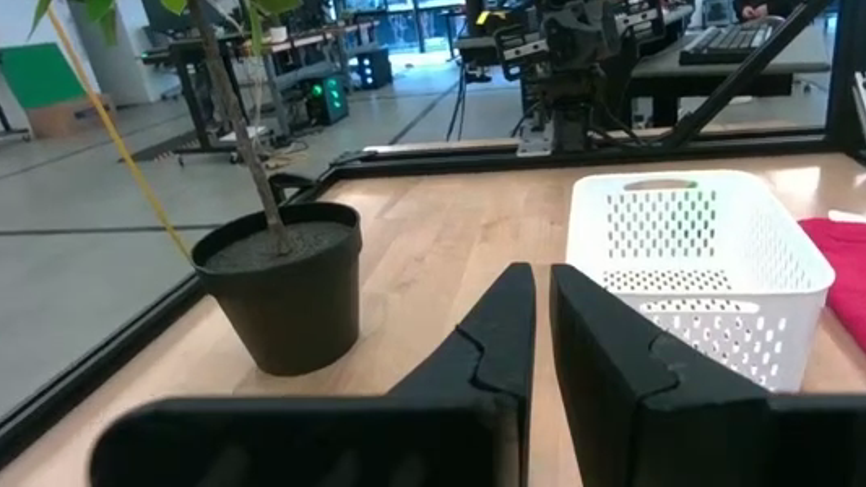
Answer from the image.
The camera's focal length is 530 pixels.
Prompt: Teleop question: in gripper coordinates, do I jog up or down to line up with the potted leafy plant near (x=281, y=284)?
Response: down

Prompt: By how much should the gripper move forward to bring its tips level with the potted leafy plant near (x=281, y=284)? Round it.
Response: 21 centimeters

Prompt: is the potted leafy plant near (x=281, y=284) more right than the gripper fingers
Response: no

